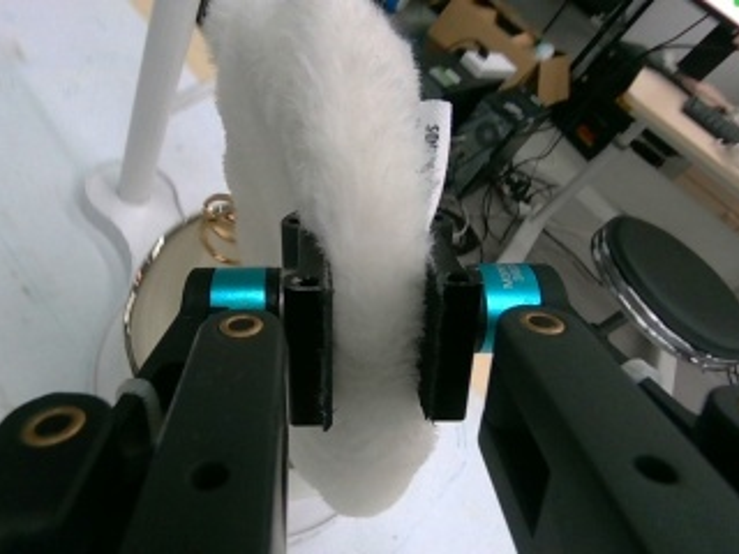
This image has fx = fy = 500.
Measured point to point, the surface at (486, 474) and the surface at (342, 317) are 28 centimeters apart.
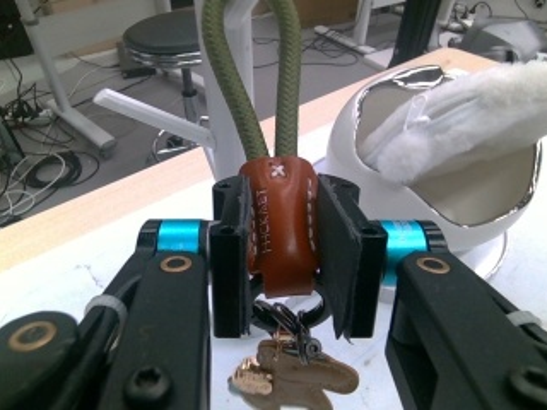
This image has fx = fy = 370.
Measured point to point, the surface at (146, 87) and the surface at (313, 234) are 191 centimeters apart.
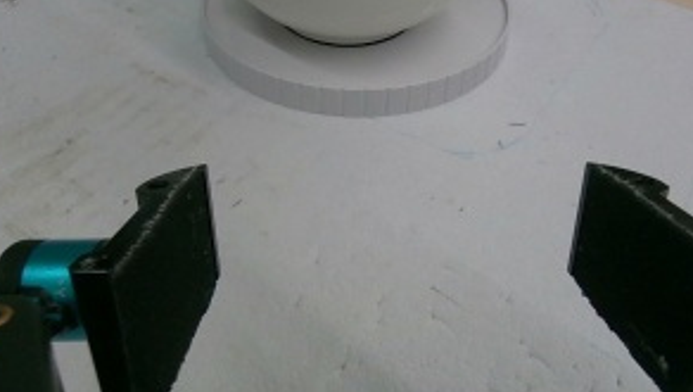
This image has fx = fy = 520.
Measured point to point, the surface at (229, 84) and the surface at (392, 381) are 17 centimeters apart.
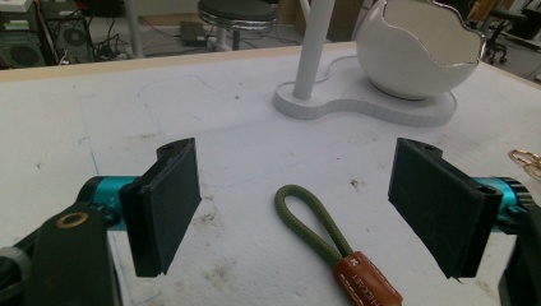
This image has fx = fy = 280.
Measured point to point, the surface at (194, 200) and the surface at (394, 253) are 14 centimeters apart.
